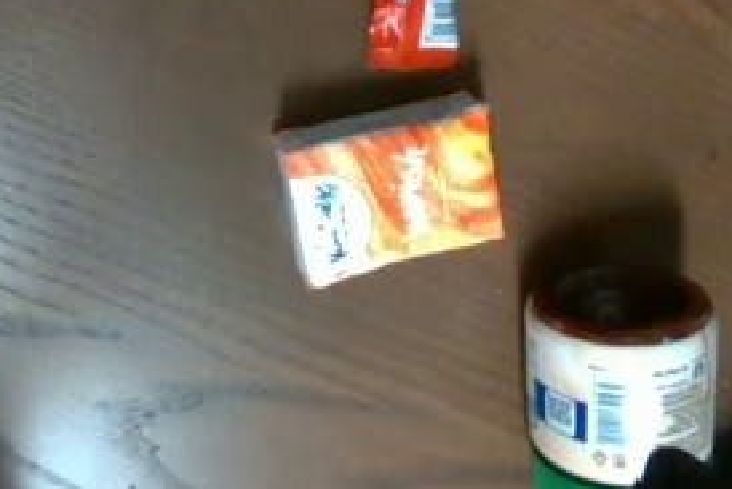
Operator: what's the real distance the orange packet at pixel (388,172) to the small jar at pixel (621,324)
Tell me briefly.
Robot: approx 99 millimetres
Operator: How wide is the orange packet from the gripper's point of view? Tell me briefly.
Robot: I'd say 70 millimetres.
